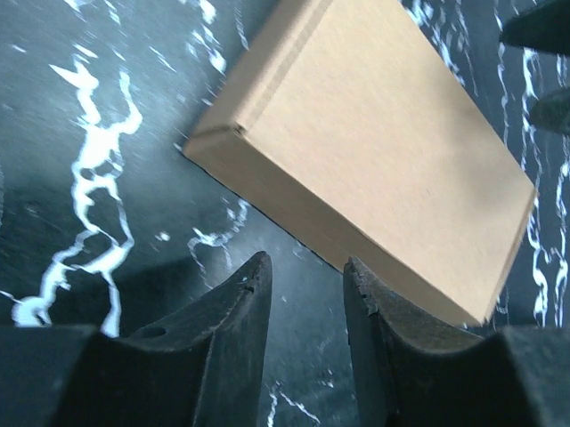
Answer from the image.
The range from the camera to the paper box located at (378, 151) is 16.0 cm.
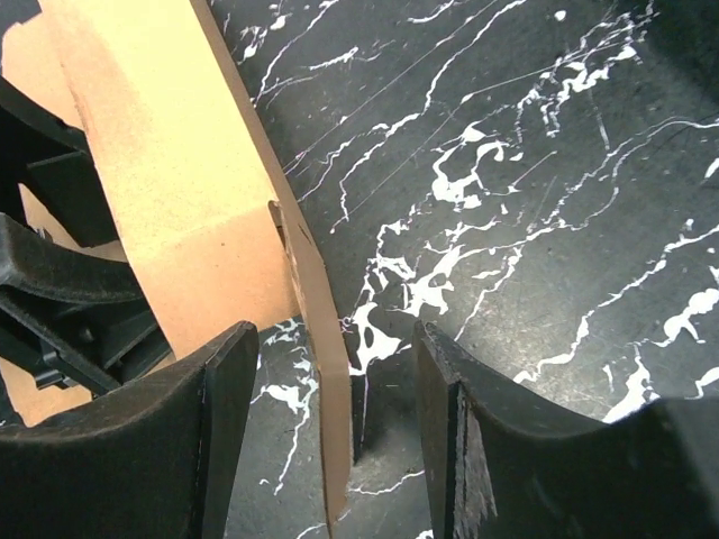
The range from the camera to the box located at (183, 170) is 15.5 cm.
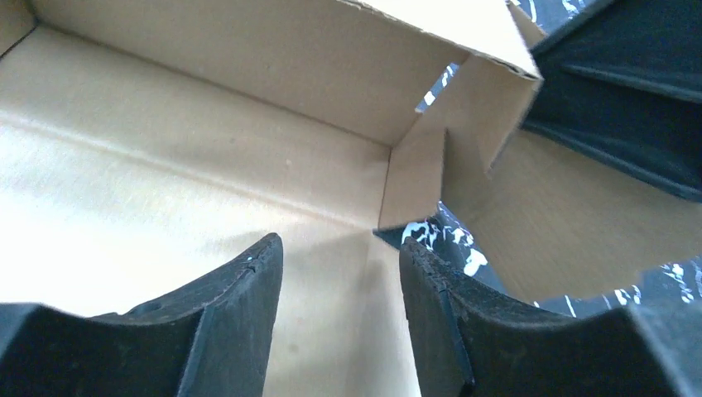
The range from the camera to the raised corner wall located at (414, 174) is 16.6 cm.
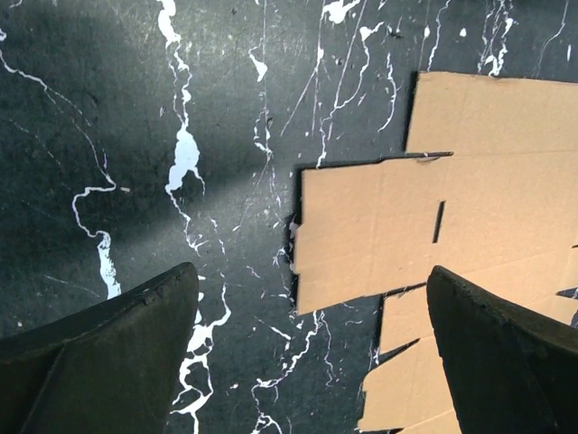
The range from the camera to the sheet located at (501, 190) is 27.1 cm.
